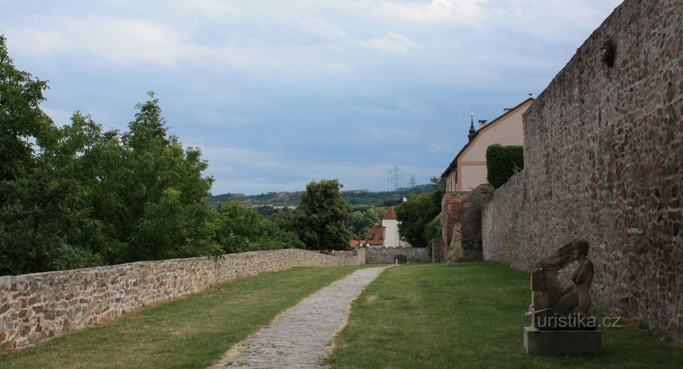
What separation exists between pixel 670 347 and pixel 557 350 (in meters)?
1.52

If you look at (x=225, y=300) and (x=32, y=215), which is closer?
(x=32, y=215)

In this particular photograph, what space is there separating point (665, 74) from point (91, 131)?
14.9 meters

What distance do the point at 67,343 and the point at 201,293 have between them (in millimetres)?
7689

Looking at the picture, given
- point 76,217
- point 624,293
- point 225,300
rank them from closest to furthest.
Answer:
point 624,293
point 76,217
point 225,300

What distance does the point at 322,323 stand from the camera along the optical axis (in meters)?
10.5

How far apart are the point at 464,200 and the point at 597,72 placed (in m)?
23.7

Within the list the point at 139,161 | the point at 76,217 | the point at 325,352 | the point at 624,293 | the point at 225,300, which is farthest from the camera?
the point at 139,161

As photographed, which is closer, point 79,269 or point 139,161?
point 79,269

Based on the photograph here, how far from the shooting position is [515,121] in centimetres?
3903

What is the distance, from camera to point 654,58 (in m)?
8.07

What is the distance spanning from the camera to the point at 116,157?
16.6 meters

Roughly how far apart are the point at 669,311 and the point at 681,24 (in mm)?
3671

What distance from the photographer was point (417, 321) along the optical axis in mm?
10258

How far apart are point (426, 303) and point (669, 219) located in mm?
5929

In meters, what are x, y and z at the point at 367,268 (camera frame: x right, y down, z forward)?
(1.36, 4.45, 31.16)

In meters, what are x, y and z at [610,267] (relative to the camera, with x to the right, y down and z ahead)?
(4.63, 1.43, 10.07)

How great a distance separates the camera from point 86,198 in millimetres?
14508

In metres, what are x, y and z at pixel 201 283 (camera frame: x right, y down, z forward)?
(-4.09, 2.90, 17.11)

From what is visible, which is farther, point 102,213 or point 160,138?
point 160,138

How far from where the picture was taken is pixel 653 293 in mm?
8195

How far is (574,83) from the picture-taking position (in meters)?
12.0

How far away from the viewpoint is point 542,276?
24.0 feet
